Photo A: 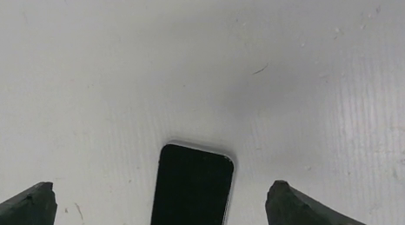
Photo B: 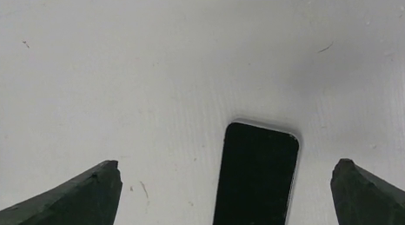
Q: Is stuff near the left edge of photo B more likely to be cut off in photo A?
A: Yes
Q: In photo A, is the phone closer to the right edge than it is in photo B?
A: No
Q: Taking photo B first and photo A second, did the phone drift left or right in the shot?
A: Left
